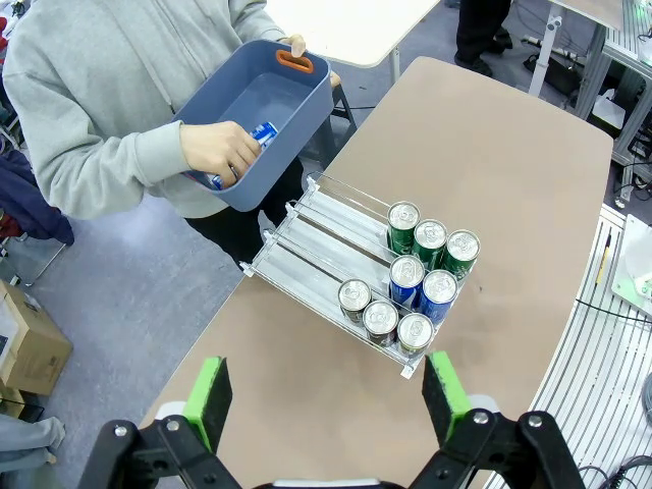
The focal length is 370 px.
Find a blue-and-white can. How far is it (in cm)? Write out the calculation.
Location: (405, 270)
Edge pixels: (390, 282), (422, 282)
Size in pixels = 422 - 390 = 32 px
Actual size ≈ 4.6 cm
Distance from the camera = focal length · actual size / size in pixels = 370 · 4.6 / 32 = 53.2 cm
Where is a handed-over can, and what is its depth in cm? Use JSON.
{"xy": [463, 245], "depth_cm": 53.0}
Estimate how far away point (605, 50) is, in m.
1.09
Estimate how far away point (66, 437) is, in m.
1.46
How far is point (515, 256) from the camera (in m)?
0.65
